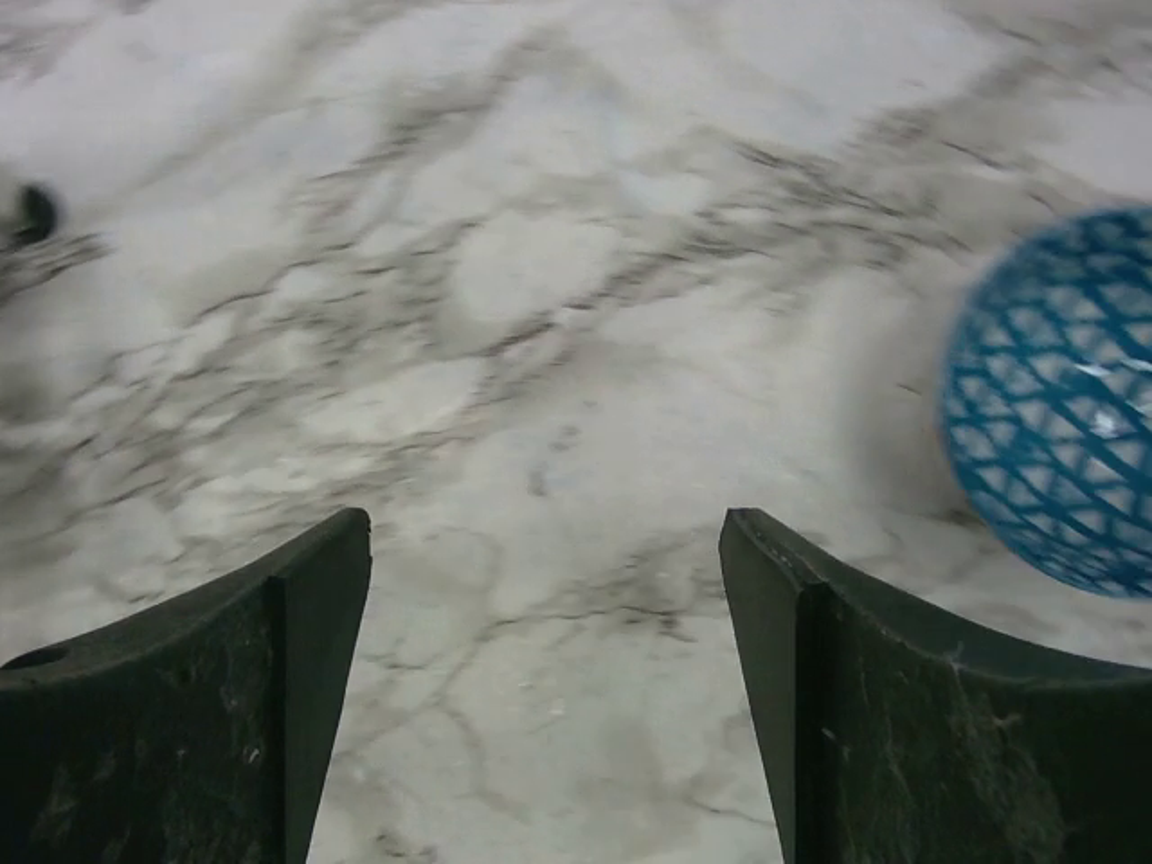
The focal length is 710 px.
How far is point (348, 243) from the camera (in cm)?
28.0
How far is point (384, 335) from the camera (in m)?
0.278
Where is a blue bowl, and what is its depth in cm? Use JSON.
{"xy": [1046, 400], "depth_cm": 19.8}
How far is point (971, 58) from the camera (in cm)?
26.9
